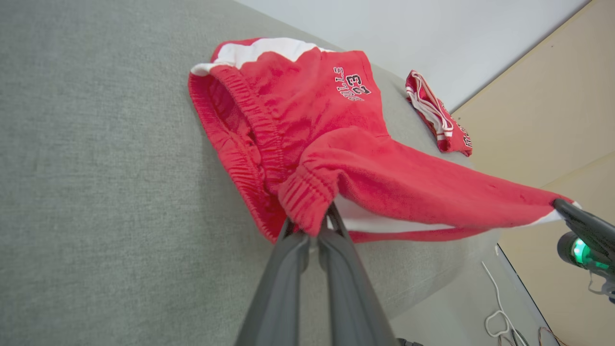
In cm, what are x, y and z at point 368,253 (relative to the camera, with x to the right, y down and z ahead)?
(5.9, 8.1, 22.1)

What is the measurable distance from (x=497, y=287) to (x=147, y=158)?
141.8 cm

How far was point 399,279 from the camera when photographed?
24.1cm

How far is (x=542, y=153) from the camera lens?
3.196 ft

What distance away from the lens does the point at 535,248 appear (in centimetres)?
110.0

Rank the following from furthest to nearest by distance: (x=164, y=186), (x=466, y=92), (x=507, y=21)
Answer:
(x=466, y=92)
(x=507, y=21)
(x=164, y=186)

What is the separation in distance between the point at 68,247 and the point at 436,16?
1.043 metres

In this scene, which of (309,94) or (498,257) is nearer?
(309,94)

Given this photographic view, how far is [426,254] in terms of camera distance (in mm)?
279

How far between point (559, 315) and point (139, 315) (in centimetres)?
167.3

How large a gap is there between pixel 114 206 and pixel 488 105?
4.867ft

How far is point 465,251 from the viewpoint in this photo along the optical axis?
0.339 meters

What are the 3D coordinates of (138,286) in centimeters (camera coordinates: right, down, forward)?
(-8.2, 5.9, 11.4)

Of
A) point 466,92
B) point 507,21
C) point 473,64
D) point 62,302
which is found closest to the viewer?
point 62,302

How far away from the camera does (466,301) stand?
0.868 metres

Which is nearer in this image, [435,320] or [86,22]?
[86,22]

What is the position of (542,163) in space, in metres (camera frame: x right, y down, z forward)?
(1.026, -0.017, 0.972)

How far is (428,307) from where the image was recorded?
0.750 meters

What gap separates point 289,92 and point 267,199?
0.098m

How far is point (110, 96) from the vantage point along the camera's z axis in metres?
0.150

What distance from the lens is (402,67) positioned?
954 mm

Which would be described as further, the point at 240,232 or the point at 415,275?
the point at 415,275

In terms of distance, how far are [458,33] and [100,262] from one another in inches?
46.07
